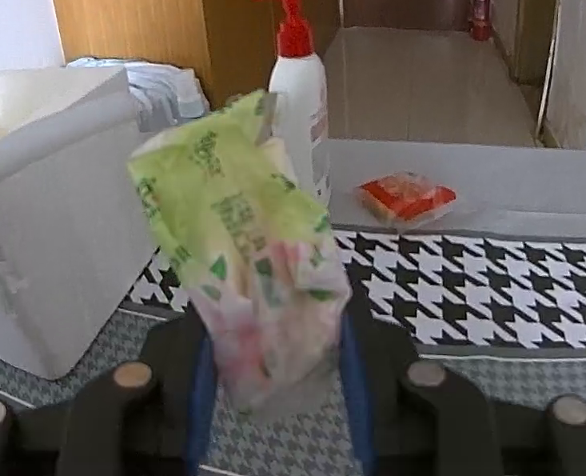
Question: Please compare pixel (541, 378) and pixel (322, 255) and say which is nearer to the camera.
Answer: pixel (322, 255)

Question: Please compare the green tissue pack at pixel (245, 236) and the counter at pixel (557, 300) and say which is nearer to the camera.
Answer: the green tissue pack

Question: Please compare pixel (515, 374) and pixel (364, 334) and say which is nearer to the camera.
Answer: pixel (364, 334)

